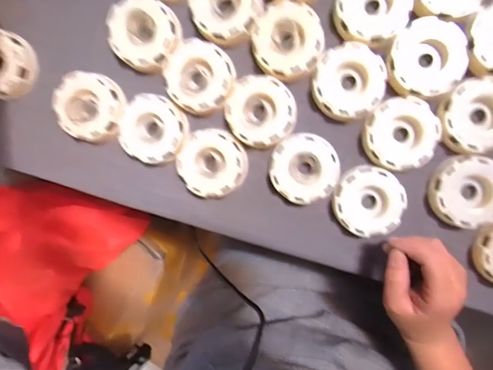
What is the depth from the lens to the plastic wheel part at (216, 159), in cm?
36.3
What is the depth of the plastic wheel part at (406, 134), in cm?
33.5
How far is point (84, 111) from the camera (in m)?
0.352
